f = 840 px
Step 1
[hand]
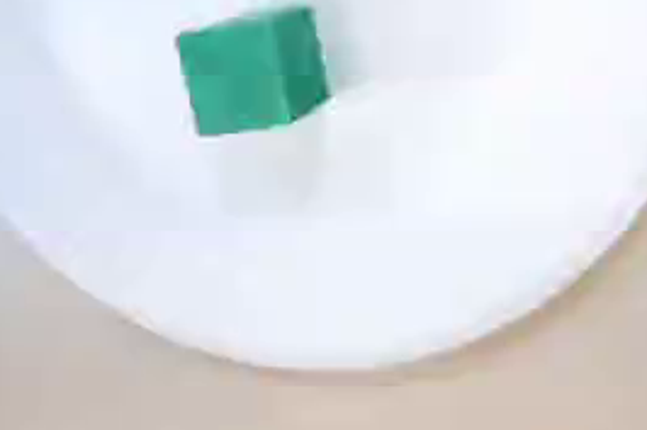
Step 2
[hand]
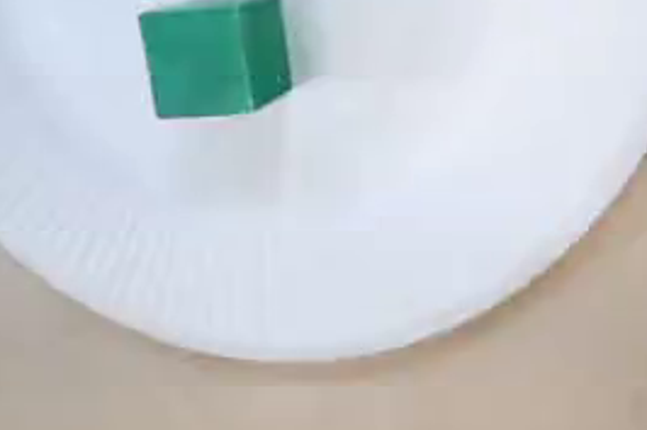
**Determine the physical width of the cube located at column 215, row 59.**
30 millimeters

